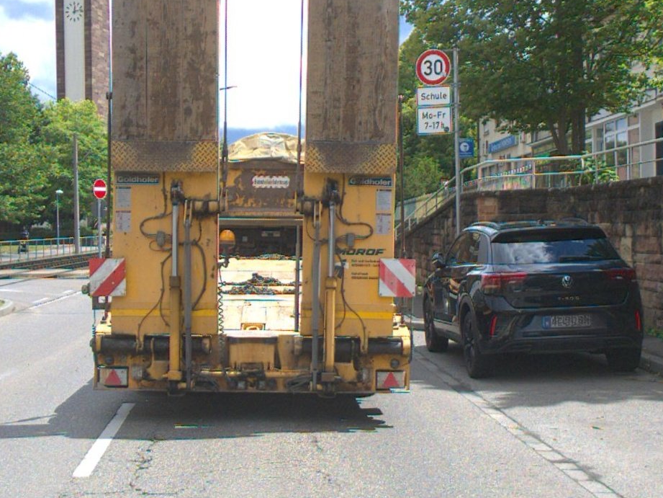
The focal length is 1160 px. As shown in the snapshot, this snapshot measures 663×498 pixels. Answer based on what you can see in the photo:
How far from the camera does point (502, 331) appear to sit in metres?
11.7

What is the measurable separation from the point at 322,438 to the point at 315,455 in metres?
0.73

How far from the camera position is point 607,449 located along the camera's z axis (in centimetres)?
834

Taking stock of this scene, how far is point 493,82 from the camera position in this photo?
22006mm

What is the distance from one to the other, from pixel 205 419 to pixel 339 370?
1.28 m

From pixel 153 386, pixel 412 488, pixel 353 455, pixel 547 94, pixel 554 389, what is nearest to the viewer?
pixel 412 488

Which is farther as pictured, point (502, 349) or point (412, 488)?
point (502, 349)

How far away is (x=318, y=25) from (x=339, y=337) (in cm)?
229

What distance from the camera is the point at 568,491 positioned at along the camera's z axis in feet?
22.7

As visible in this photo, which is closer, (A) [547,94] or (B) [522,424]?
(B) [522,424]

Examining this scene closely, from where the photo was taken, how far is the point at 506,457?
7970mm

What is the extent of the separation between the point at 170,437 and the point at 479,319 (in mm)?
4288

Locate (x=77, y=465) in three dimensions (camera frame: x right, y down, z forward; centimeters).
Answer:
(-165, 134, 750)

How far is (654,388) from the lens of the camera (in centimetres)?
1107

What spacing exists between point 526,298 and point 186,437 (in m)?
4.43

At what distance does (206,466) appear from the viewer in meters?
7.80

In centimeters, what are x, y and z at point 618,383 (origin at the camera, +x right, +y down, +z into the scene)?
(277, 124, 1142)

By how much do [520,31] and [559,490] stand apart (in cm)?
1562

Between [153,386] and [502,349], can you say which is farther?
[502,349]

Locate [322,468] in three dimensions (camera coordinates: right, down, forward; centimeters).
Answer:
(-7, 139, 776)

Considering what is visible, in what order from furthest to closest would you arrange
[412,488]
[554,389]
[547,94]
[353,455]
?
1. [547,94]
2. [554,389]
3. [353,455]
4. [412,488]

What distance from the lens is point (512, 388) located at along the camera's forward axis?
11366mm

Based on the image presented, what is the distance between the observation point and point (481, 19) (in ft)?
70.9
